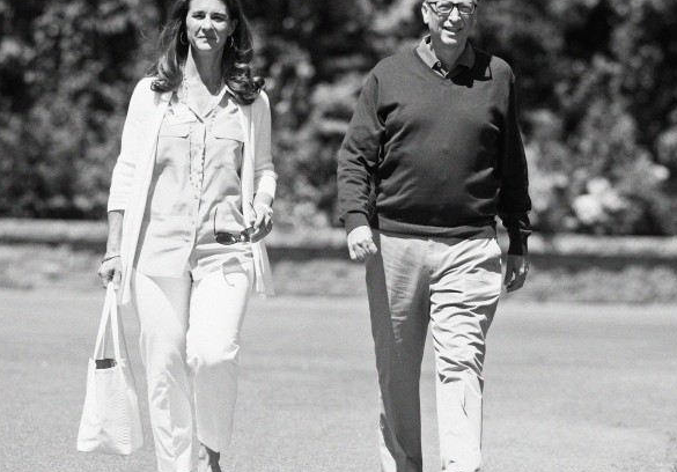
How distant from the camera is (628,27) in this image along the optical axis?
35.9 m

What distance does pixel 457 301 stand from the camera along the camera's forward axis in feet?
37.3

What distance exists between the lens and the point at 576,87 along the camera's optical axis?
36.7 metres

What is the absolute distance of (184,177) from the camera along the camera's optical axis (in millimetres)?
11329

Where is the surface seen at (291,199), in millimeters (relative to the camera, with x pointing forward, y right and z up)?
(31642, -463, 356)

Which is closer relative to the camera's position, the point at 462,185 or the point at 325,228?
the point at 462,185

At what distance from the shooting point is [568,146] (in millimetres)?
34687

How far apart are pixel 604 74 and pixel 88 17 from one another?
229 inches

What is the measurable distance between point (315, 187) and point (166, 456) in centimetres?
2113

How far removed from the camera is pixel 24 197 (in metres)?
31.8

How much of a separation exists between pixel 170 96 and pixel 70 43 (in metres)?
24.7

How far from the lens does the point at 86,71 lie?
3570 cm

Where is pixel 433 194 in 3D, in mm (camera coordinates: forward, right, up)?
(11305, 331, 143)

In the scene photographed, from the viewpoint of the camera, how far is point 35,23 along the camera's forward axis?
1423 inches

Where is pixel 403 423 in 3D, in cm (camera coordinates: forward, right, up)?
(1156, 23, -67)

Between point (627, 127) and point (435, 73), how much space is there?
22.8 metres

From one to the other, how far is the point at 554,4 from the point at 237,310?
971 inches

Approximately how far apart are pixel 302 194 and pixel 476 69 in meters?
20.3

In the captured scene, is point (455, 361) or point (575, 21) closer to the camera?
point (455, 361)

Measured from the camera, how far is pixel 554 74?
36533 millimetres

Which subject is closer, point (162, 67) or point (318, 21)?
point (162, 67)
